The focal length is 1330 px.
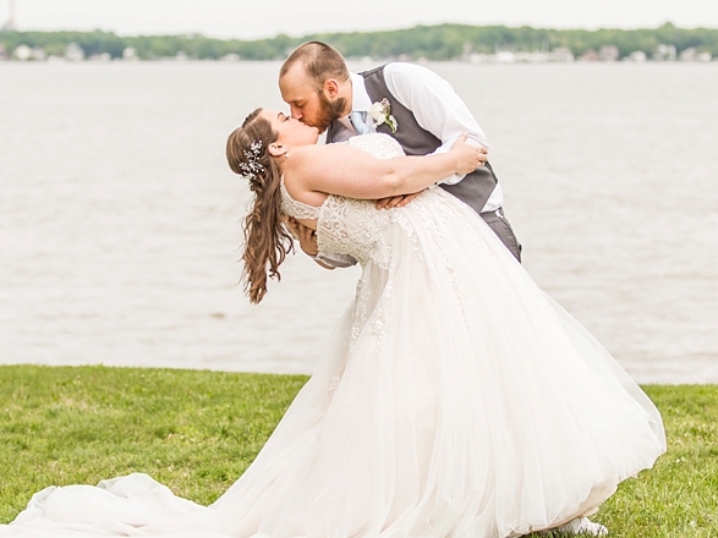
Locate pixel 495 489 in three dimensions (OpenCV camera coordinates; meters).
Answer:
(0.59, 0.95, 5.76)

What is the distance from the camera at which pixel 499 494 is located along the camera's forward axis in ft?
18.9

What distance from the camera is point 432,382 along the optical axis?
231 inches

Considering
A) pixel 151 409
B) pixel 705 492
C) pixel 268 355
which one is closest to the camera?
pixel 705 492

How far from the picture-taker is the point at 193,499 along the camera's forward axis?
24.7 ft

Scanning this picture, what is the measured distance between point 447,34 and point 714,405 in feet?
230

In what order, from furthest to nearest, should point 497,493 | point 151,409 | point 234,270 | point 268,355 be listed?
point 234,270 → point 268,355 → point 151,409 → point 497,493

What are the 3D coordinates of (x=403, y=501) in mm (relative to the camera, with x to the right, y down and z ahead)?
(192, 1018, 5827)

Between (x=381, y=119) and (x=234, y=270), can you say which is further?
(x=234, y=270)

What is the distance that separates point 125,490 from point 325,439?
4.86 ft

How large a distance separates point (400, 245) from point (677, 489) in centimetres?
227

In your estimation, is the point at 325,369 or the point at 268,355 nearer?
the point at 325,369

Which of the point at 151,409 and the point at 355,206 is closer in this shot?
the point at 355,206

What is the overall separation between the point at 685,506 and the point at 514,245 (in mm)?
1604

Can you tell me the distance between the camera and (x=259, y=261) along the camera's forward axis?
20.0 feet

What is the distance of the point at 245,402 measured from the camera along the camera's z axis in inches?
403

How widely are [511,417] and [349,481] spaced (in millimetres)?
768

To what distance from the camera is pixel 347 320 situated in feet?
20.8

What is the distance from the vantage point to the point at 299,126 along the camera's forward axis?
19.8 feet

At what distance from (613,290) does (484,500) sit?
17509 millimetres

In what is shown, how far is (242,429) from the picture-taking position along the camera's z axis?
30.5ft

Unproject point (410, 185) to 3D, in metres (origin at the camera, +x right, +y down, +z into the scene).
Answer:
(0.23, -0.37, 5.90)

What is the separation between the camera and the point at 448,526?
5.75 m
